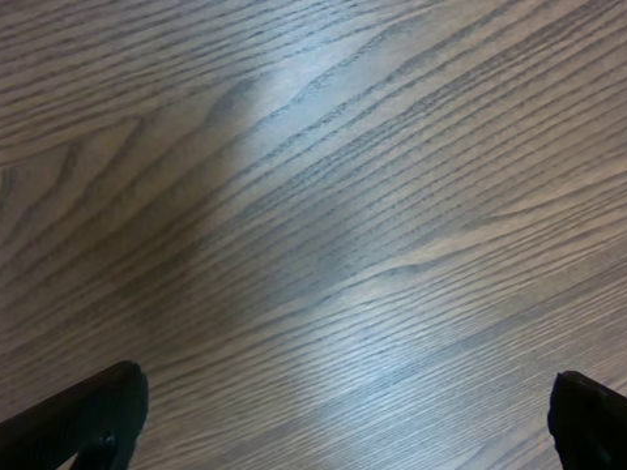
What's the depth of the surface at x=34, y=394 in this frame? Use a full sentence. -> By my estimate, the surface at x=34, y=394 is 9.3 in from the camera.
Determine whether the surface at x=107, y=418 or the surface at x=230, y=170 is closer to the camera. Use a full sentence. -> Of the surface at x=107, y=418 and the surface at x=230, y=170, the one in front from the camera's view is the surface at x=107, y=418.
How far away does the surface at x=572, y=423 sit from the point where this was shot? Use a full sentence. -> The picture puts the surface at x=572, y=423 at a depth of 3.2 in.
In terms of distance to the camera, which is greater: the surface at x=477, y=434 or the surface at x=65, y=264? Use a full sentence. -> Checking the surface at x=477, y=434 against the surface at x=65, y=264, the farther from the camera turns out to be the surface at x=477, y=434.
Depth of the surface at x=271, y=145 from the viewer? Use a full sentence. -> The surface at x=271, y=145 has a depth from the camera of 8.7 in.
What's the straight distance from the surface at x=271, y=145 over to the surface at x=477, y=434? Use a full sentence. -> From the surface at x=271, y=145 to the surface at x=477, y=434 it is 9.6 in.
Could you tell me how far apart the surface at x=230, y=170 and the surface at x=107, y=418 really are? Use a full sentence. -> The distance separating the surface at x=230, y=170 and the surface at x=107, y=418 is roughly 6.0 in.
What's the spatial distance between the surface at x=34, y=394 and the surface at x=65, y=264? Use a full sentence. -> The vector from the surface at x=34, y=394 to the surface at x=65, y=264 has a length of 3.0 in.
